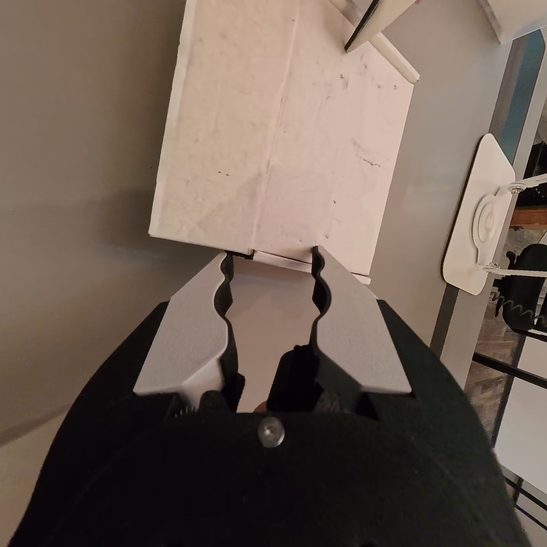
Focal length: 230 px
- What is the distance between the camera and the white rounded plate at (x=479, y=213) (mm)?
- Close to 353mm.
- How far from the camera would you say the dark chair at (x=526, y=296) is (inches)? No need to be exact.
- 49in or so.
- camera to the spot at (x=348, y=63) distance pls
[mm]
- Approximately 139mm.
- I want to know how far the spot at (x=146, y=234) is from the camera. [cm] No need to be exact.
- Estimated at 15cm.
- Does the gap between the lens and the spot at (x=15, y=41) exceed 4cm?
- yep
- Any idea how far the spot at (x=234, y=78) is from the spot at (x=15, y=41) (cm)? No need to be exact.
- Around 10cm.
